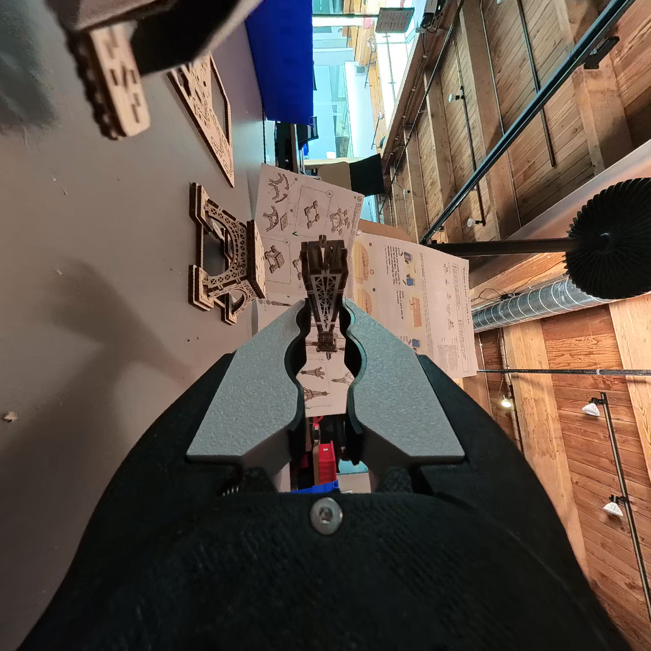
[request] Please estimate how far the spot at [344, 323] lies from the spot at [47, 512]. Use centimeters.
[reply] The actual distance between the spot at [344, 323] and the spot at [47, 512] is close to 11.0 cm.
[request] Depth-wise, the spot at [165, 383] or the spot at [136, 70]: which comes first?
[reply] The nearer to the camera, of the spot at [165, 383] and the spot at [136, 70], is the spot at [136, 70].
[request] What's the camera's distance to the spot at [122, 265]? Use centimeters.
[reply] Relative to the camera, the spot at [122, 265] sits at a depth of 11.2 cm.
